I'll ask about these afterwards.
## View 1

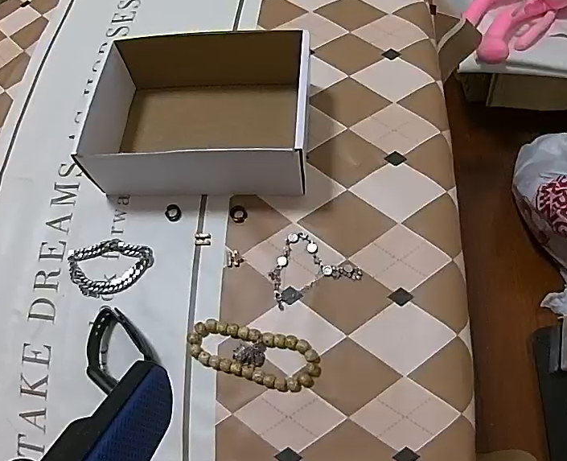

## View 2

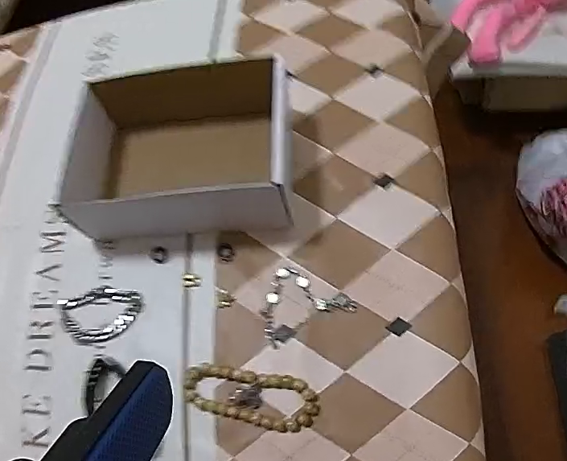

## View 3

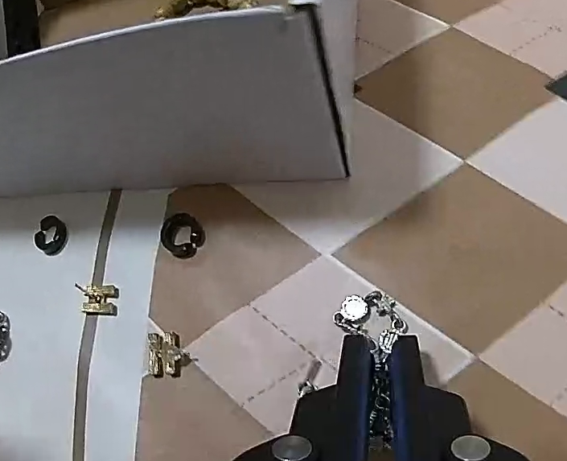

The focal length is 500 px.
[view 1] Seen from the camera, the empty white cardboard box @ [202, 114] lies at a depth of 447 millimetres.
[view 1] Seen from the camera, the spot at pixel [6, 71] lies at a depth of 505 millimetres.
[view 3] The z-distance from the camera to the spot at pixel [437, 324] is 128 millimetres.
